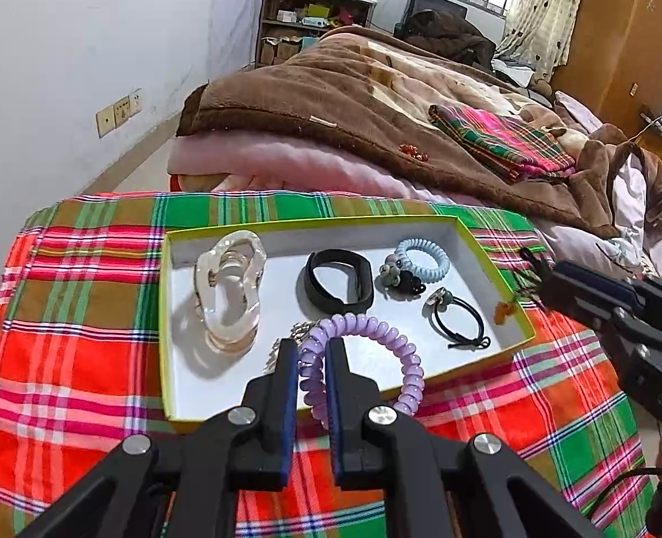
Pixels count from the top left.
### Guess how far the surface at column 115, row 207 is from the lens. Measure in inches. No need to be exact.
The surface at column 115, row 207 sits about 11 inches away.

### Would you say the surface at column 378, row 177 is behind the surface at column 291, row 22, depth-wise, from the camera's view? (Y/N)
N

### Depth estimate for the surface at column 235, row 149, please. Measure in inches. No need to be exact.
18 inches, roughly.

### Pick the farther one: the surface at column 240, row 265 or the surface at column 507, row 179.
The surface at column 507, row 179 is farther.

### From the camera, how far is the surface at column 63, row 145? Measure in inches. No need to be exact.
Approximately 29 inches.

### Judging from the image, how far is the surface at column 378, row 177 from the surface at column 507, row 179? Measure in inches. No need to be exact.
Just about 13 inches.

